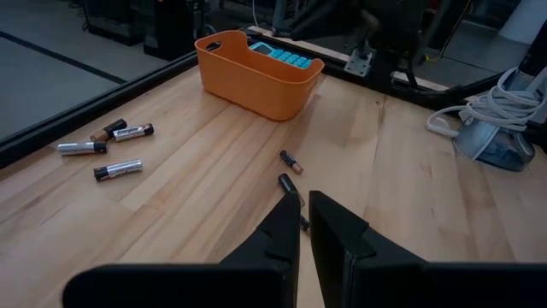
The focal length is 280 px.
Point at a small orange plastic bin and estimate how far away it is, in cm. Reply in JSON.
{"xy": [249, 78], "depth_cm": 43.1}
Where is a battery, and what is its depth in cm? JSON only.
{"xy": [107, 172], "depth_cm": 30.8}
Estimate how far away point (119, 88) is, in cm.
42.4
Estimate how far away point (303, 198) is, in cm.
34.7
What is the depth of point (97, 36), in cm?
254.2
